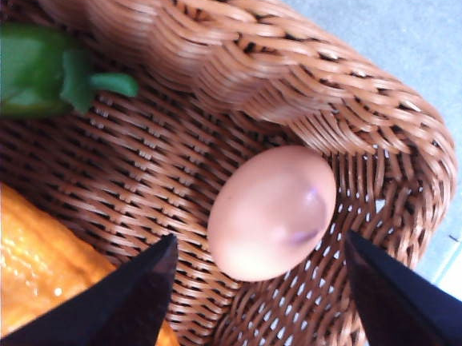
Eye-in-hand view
Query: Jaw opening for the egg @ (272, 212)?
Result: About 5.9 cm
Query: The orange vegetable @ (48, 274) is how far from the egg @ (272, 212)?
Result: About 7.9 cm
Query: How much distance separates the camera from the egg @ (272, 212)?
Result: About 13.4 cm
